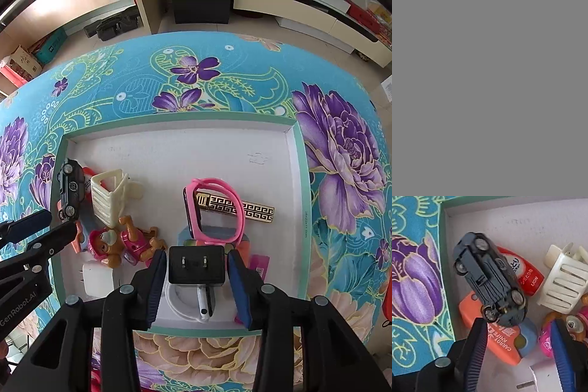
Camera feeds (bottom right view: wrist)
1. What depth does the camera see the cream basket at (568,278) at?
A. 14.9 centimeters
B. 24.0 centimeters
A
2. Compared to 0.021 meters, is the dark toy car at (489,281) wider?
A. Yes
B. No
A
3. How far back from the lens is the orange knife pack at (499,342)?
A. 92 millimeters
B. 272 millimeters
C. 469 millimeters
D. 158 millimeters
D
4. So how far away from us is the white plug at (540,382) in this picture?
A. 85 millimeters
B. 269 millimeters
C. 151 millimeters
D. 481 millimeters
C
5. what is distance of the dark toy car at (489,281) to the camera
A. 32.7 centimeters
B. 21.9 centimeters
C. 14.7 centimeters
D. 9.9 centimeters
C
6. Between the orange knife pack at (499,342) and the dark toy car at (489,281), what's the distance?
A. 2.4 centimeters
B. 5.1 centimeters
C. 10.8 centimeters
B
